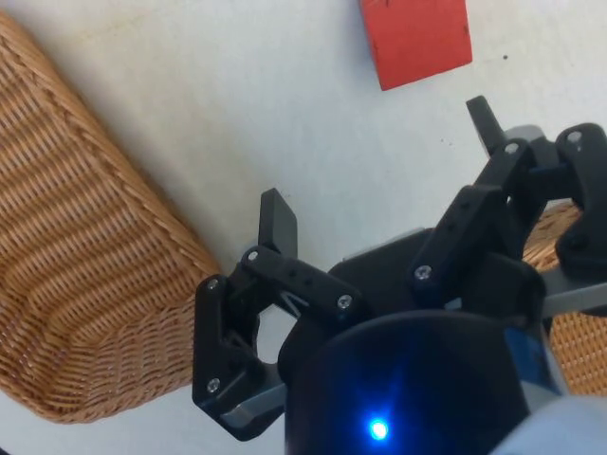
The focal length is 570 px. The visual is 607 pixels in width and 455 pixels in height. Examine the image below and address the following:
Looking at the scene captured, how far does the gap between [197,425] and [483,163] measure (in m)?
0.367

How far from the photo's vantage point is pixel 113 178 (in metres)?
0.325

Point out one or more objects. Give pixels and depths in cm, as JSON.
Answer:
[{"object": "cube", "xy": [416, 37], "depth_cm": 29.6}]

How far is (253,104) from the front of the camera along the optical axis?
370mm

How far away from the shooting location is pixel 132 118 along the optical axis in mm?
374

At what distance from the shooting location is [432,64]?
0.306m

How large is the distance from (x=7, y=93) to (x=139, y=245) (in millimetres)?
130

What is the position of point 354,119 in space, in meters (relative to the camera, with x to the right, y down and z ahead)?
(0.032, -0.077, 0.378)

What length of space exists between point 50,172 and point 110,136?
0.046 m

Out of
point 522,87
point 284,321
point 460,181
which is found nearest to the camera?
point 522,87

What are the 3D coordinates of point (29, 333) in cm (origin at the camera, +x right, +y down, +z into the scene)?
(-21.2, 7.3, 44.8)

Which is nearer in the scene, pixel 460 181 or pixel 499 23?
pixel 499 23

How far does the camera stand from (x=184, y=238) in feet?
1.158

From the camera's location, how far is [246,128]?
0.380 m

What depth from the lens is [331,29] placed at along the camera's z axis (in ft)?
1.128

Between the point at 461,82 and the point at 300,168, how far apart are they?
11.8cm

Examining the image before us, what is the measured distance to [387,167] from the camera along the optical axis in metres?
0.400

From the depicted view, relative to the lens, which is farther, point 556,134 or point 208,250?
point 208,250
